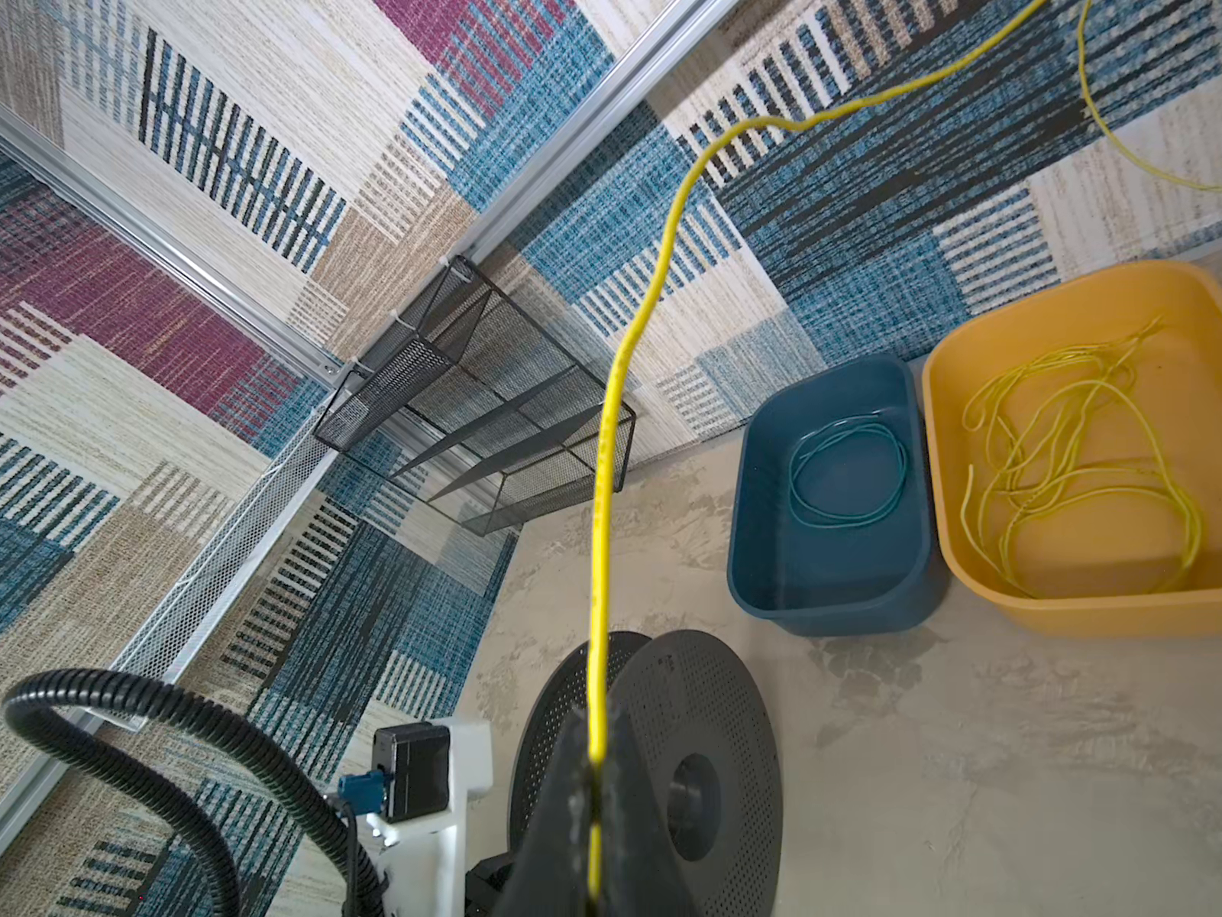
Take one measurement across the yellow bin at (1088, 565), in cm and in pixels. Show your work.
True size: about 24.4 cm
Edges: (1110, 269), (1152, 635)
Size in the image = sqrt((1152 - 1110)^2 + (635 - 269)^2) = 368 px
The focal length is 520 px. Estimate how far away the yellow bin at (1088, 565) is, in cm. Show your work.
Depth = focal length * true size / size in the image = 520 * 24.4 / 368 = 34.5 cm
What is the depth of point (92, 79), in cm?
57.0
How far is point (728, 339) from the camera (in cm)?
62.1
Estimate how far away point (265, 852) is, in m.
0.65
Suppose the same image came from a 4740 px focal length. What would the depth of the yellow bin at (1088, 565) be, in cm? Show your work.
Depth = focal length * true size / size in the image = 4740 * 24.4 / 368 = 314.3 cm
